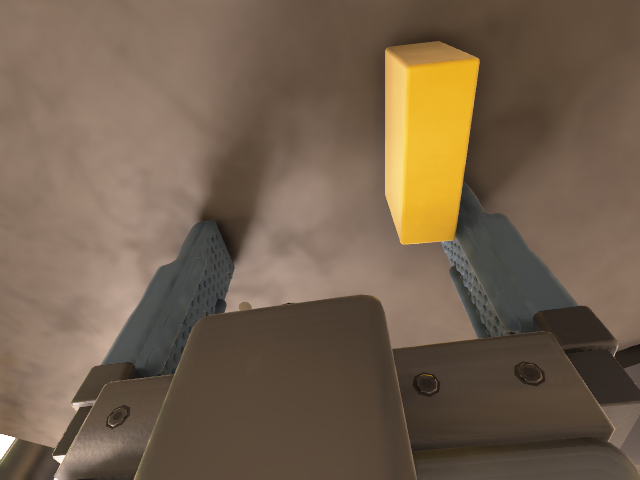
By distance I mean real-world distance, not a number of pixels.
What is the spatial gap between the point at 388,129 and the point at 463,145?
3.2 centimetres

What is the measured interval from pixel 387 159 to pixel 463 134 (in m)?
0.04

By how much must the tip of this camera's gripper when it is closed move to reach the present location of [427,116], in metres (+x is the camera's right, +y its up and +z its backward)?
(0.025, 0.027, 0.064)

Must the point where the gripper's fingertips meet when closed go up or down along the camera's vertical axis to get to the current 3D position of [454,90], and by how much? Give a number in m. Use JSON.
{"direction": "up", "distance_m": 0.033}

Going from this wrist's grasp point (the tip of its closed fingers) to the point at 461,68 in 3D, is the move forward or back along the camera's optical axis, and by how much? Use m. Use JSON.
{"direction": "back", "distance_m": 0.070}

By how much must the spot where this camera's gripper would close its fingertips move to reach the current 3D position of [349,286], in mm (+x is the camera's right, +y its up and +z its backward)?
(11, -29, -20)

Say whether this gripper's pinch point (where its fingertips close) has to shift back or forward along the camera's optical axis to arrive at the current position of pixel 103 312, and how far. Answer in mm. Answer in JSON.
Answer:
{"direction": "forward", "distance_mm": 32}

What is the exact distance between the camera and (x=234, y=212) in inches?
6.07

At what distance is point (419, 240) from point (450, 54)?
0.179ft

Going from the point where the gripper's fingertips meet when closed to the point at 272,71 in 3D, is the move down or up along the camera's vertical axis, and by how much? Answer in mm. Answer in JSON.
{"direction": "up", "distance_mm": 52}

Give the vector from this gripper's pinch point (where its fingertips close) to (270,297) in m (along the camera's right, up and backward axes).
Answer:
(-0.029, -0.035, -0.025)

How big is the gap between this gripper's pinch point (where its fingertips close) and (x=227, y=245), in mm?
47

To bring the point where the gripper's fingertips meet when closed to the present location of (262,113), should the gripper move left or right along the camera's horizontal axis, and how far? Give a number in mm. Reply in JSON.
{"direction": "left", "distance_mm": 24}

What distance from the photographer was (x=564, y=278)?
0.571 ft

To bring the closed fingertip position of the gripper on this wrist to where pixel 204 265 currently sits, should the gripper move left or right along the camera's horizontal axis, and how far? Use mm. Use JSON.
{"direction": "left", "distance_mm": 46}

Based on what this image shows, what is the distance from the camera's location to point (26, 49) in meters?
0.12

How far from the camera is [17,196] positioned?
0.494ft

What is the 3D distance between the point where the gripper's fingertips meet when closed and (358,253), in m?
0.02

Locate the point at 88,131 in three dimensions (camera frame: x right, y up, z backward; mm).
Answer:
(-87, 41, -134)

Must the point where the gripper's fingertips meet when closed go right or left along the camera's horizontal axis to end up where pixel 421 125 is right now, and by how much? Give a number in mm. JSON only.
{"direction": "right", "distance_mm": 24}
